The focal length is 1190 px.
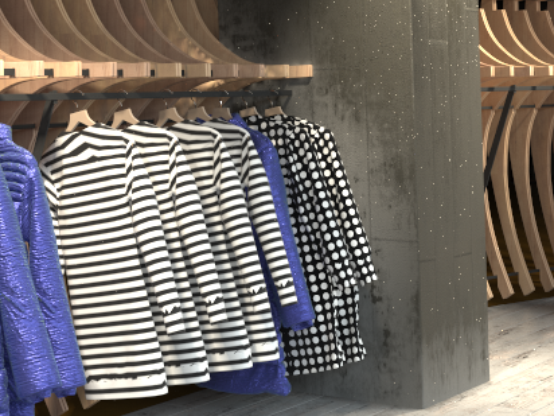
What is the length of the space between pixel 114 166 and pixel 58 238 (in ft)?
1.50

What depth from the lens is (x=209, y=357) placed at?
16.1ft

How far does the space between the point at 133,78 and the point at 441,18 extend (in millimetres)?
1470

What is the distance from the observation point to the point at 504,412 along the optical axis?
17.2ft

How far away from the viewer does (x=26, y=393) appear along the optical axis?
12.6ft

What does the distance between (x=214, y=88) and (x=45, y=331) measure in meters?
2.06

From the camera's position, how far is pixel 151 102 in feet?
18.6

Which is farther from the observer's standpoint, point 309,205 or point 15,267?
point 309,205

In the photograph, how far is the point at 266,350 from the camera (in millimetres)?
4954

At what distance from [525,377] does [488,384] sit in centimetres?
23

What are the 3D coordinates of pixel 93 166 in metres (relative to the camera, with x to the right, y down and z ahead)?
(-0.69, -0.16, 4.51)

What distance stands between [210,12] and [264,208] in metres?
1.62

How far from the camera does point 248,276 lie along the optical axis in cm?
470

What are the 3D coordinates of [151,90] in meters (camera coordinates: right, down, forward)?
(-0.57, -0.53, 5.41)

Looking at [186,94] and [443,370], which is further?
[443,370]

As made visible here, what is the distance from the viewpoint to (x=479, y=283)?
18.9ft

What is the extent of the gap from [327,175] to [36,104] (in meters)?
1.31

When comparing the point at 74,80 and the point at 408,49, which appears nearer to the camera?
the point at 74,80

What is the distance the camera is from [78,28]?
5400 mm

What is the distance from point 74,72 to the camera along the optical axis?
4.39 m

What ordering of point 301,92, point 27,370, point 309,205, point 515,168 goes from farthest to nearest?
1. point 515,168
2. point 301,92
3. point 309,205
4. point 27,370

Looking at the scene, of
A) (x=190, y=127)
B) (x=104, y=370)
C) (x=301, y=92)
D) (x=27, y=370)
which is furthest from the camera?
(x=301, y=92)

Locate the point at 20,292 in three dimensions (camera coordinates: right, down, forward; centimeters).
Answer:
(-82, 27, 386)
